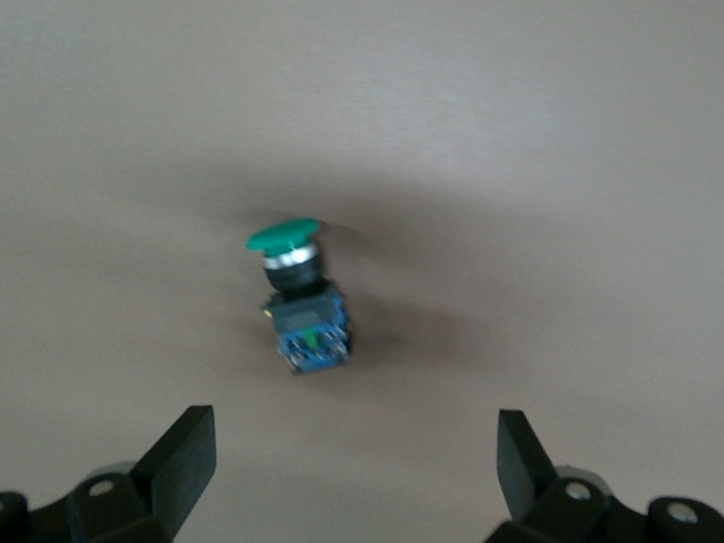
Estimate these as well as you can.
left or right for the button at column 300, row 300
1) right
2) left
2)
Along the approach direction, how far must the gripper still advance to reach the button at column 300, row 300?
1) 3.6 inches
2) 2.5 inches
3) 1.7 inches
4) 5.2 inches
1)
